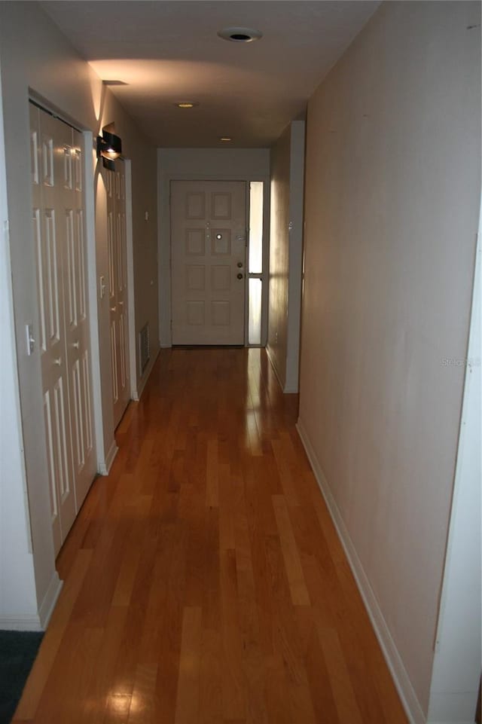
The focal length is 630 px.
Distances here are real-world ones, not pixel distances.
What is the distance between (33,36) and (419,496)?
2.23 m

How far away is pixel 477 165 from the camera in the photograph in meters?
1.57

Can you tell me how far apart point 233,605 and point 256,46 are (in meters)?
2.62

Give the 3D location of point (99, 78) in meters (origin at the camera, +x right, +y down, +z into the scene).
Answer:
(-0.85, -1.71, 3.82)

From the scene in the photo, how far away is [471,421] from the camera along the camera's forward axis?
164 cm

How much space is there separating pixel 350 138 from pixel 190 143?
432 centimetres

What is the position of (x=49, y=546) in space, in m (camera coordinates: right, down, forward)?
(-0.81, 0.78, 2.67)

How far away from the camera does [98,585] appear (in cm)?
280

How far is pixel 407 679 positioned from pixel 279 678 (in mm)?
453

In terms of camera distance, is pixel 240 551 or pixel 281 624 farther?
pixel 240 551

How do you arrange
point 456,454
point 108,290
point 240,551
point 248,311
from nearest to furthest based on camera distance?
point 456,454 < point 240,551 < point 108,290 < point 248,311

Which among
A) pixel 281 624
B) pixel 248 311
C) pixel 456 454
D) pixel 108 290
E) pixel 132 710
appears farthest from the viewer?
pixel 248 311

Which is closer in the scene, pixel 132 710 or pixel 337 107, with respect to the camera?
pixel 132 710

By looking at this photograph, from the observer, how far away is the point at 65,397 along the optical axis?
3.16 meters

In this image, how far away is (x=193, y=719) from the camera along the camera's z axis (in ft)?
6.79

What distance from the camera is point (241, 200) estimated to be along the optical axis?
305 inches

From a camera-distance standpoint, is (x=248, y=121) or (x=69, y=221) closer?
(x=69, y=221)

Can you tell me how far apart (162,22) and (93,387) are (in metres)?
2.07

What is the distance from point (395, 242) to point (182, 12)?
4.30 feet

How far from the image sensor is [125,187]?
521 centimetres

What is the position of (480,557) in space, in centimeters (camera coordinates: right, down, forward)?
(66, 54, 176)

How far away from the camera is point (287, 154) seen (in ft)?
19.0

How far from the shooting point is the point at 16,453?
7.55ft
